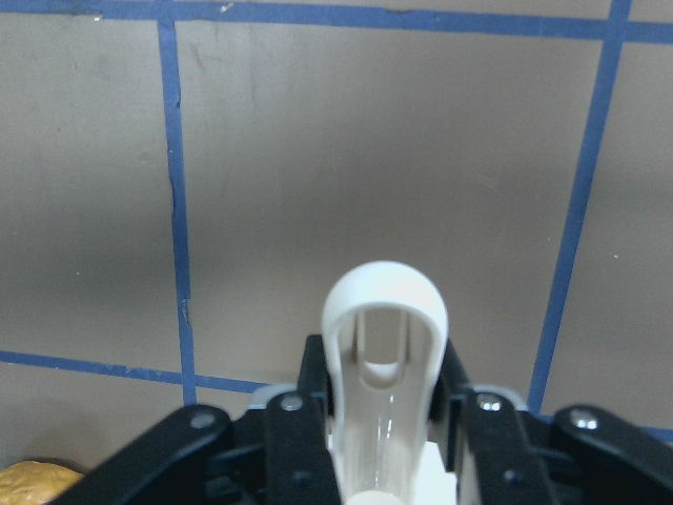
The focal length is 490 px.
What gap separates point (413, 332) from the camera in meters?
0.142

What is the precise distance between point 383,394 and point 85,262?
250mm

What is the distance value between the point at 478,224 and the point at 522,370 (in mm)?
98

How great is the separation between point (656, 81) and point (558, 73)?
49 mm

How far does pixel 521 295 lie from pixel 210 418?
0.230 m

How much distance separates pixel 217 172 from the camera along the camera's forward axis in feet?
0.961

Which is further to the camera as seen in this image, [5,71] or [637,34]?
[5,71]

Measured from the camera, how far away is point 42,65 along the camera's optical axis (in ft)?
0.952

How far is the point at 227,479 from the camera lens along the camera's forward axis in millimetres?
101

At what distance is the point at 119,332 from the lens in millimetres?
331

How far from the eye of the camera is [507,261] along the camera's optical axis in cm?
28.5

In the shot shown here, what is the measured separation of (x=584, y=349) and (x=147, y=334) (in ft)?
0.916

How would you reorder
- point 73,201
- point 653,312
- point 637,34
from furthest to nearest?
1. point 73,201
2. point 653,312
3. point 637,34

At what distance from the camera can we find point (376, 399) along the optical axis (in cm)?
15.3

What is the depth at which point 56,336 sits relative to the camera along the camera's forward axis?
338mm

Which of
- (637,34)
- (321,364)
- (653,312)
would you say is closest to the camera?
(321,364)

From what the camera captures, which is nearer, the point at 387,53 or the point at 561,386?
the point at 387,53

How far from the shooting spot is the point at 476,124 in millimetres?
267

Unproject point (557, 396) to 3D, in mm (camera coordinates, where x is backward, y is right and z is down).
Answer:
(-303, 135, 91)

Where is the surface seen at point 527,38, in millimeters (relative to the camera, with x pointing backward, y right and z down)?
(-253, 97, -111)

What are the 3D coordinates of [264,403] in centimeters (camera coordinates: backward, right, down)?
(-11.4, -1.8, 3.6)

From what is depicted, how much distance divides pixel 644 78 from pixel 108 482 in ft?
0.948

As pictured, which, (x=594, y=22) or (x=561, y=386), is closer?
(x=594, y=22)
